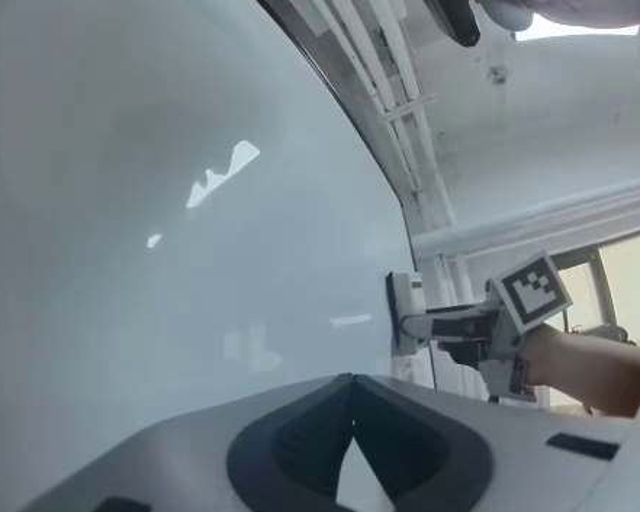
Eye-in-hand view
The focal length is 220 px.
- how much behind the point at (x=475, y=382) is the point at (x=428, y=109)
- 45.0 cm.
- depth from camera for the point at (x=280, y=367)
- 11.6 cm.
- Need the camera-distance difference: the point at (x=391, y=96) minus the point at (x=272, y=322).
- 109.7 cm.
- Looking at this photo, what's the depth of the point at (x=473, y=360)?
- 23.1 cm.
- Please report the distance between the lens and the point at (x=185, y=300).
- 8.4 cm.
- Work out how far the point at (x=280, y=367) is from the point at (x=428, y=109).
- 257.1 cm.
